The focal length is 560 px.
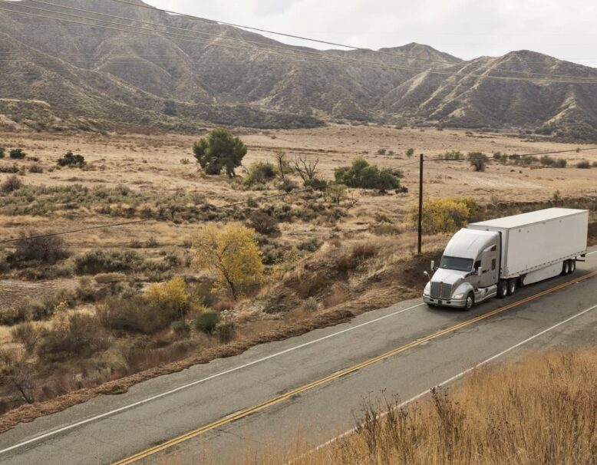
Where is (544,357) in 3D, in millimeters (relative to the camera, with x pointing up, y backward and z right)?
(-3665, -16547, 7228)

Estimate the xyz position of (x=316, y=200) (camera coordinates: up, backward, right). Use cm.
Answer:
(343, -6059, 194)

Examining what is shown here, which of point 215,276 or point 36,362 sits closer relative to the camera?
point 36,362

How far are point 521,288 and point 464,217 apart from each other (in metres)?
17.0

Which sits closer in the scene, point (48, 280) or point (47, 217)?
point (48, 280)

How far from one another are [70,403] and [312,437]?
675 centimetres

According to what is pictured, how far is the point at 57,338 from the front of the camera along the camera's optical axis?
80.9ft

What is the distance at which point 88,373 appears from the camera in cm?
1939

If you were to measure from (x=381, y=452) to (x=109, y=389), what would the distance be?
1118 centimetres

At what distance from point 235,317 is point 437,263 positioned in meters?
10.8

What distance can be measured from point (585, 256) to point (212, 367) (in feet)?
85.6

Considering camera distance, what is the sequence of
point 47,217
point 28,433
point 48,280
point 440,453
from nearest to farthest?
point 440,453 → point 28,433 → point 48,280 → point 47,217

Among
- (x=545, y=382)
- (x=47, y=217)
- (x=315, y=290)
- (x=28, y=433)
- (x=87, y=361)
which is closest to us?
(x=545, y=382)

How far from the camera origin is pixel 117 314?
90.1 feet

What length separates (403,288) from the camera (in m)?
26.3

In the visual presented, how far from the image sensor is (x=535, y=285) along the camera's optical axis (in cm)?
2764

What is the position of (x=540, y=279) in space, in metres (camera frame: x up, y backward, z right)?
(-2.31, -27.55, 11.85)

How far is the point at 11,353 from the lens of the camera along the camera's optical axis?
2381 centimetres

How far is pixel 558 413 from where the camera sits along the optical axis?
741cm

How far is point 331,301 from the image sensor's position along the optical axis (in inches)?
1025

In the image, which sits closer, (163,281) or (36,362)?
(36,362)

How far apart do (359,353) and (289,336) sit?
9.59ft

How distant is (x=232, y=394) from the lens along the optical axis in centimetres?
1542
